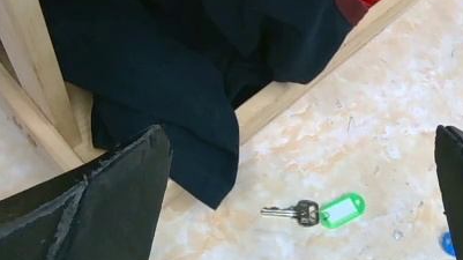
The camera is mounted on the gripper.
Question: How far away along the pointing direction is the green tag from the gripper fingertips? In centimeters, please. No need to be exact.
Answer: 10

Question: how far is the green tag off the gripper centerline, left or right? In centimeters, please. No need to be exact. Use signs: + is right.
Answer: 4

